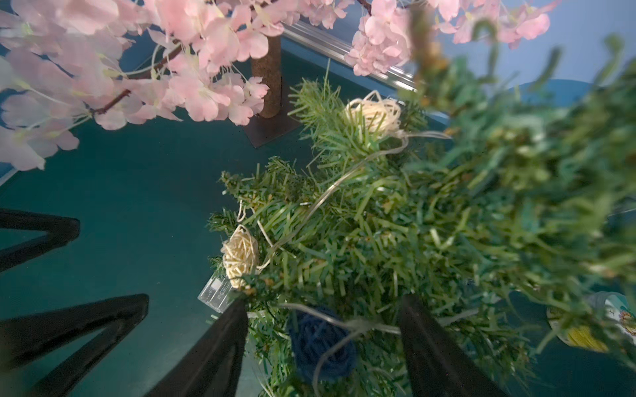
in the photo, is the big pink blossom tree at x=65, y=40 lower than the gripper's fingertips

no

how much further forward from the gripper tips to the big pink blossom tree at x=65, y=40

~102 mm

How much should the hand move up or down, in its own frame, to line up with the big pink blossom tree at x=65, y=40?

104 mm up

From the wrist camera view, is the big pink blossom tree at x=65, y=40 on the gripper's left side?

yes

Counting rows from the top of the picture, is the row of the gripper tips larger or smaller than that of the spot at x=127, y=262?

larger

